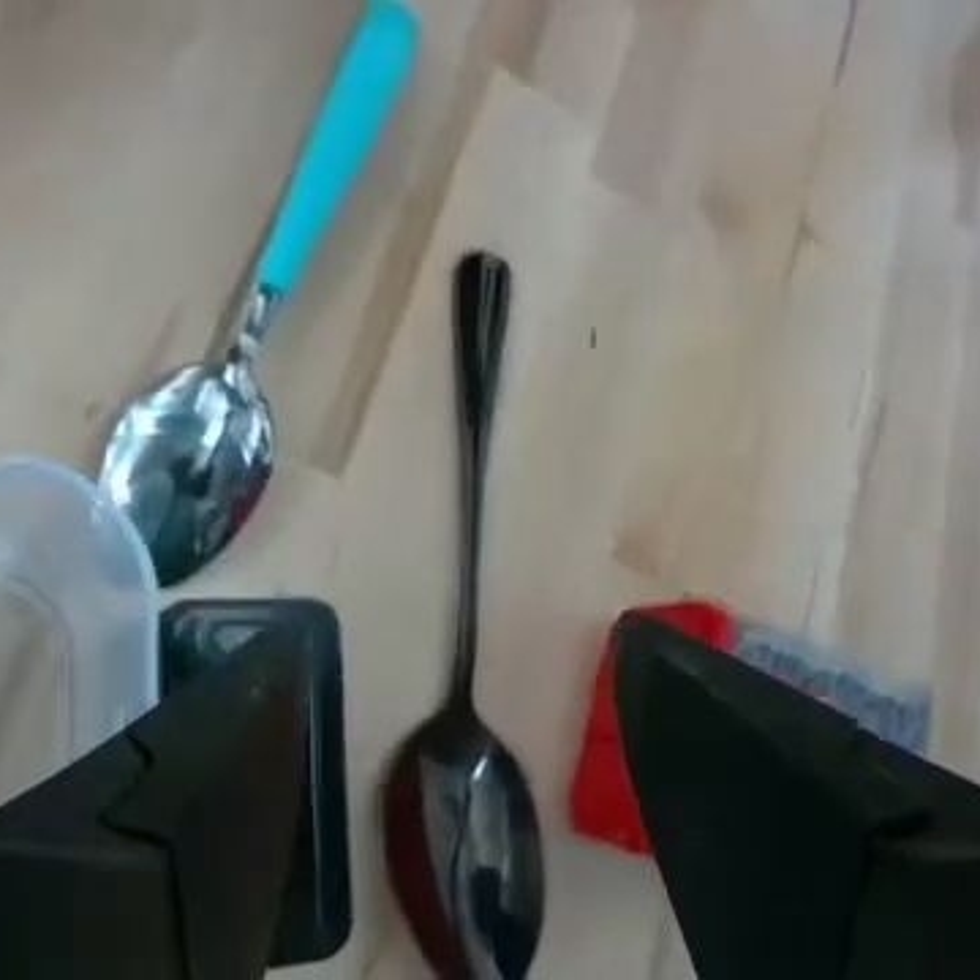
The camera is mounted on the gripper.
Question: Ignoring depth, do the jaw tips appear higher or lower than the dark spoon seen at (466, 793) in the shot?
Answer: Higher

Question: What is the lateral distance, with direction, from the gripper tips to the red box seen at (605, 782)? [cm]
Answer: 4.8 cm right

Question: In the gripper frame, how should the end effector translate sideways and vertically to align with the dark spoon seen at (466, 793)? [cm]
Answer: 0.9 cm right, 8.6 cm down

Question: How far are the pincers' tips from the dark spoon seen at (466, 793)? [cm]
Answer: Approx. 11.8 cm

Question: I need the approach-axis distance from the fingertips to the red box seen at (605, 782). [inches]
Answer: Approx. 3.8 in

